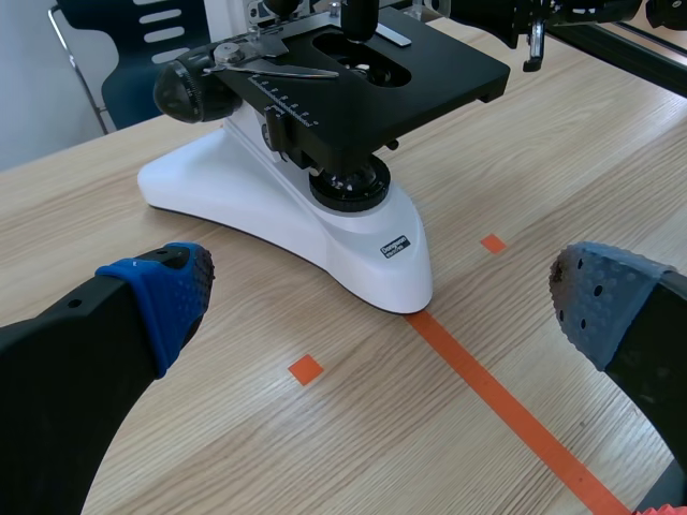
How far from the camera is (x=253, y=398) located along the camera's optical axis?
306mm

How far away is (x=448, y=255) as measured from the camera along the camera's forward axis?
0.395 m

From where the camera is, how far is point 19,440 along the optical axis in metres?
0.060

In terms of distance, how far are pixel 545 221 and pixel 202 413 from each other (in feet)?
1.186

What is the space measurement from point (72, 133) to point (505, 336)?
1.245 metres

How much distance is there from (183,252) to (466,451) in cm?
25.7

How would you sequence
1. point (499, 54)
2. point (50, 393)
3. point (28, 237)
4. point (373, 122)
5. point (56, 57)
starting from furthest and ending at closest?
1. point (56, 57)
2. point (499, 54)
3. point (28, 237)
4. point (373, 122)
5. point (50, 393)

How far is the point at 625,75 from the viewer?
0.617 metres

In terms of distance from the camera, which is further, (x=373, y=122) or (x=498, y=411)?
(x=498, y=411)

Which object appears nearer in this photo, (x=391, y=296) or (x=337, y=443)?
(x=337, y=443)

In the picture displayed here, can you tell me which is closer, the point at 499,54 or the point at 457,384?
the point at 457,384

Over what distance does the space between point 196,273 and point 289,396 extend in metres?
0.224

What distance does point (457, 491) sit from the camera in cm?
27.1

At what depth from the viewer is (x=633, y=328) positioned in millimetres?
87

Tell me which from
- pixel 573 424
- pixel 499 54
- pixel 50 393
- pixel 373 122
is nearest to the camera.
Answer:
pixel 50 393

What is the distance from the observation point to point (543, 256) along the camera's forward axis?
0.396 meters

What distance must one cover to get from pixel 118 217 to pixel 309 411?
27.4 cm

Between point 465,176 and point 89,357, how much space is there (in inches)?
17.45

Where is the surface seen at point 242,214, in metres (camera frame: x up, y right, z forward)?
(0.044, -0.090, 0.363)

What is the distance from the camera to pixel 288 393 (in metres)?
0.310

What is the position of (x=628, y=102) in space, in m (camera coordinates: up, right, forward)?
(0.222, 0.384, 0.570)

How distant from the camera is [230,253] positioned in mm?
389

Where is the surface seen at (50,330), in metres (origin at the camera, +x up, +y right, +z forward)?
(-0.010, -0.046, 0.065)
